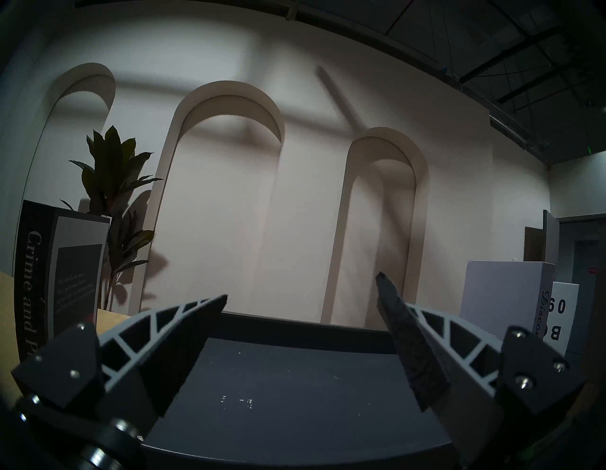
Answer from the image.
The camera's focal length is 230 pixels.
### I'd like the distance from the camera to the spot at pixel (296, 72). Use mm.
Somewhere near 1689 mm.

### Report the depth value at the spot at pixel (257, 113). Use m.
I'd say 1.80 m.

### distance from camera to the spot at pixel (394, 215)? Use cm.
Its depth is about 202 cm.

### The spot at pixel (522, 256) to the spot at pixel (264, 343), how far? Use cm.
Close to 346 cm.

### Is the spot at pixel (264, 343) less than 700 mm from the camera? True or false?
true

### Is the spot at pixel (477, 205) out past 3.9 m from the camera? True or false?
false

